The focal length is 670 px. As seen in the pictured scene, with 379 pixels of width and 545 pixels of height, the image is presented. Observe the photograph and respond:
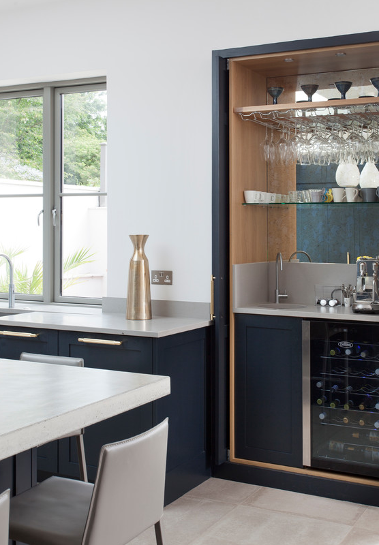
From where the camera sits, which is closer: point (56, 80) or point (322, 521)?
point (322, 521)

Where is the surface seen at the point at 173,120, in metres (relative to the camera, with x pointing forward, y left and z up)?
(3.99, 0.10, 0.92)

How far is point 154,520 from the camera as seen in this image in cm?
195

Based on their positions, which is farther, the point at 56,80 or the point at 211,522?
the point at 56,80

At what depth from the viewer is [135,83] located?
411cm

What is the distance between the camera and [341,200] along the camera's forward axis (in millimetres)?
3709

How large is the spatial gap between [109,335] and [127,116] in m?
1.44

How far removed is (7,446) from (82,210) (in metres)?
3.23

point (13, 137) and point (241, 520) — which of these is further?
point (13, 137)

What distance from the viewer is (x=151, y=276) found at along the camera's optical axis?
13.4 ft

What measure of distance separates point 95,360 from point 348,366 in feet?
4.43

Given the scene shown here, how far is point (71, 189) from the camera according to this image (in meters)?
4.68

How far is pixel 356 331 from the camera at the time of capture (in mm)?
3498

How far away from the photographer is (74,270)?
4726mm

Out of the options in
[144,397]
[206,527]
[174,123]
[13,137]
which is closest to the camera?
[144,397]

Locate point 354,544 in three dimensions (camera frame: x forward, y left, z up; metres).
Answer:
(3.03, -0.74, -1.22)

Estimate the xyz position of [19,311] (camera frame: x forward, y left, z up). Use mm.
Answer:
(4399, 1109, -254)

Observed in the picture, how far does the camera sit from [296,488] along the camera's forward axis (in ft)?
12.0

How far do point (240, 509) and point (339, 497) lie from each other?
21.1 inches

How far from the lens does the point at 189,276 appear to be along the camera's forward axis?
398 cm

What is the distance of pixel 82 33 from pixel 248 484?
117 inches

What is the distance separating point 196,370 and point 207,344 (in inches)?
7.0

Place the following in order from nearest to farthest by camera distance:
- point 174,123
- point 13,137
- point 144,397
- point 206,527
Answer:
1. point 144,397
2. point 206,527
3. point 174,123
4. point 13,137
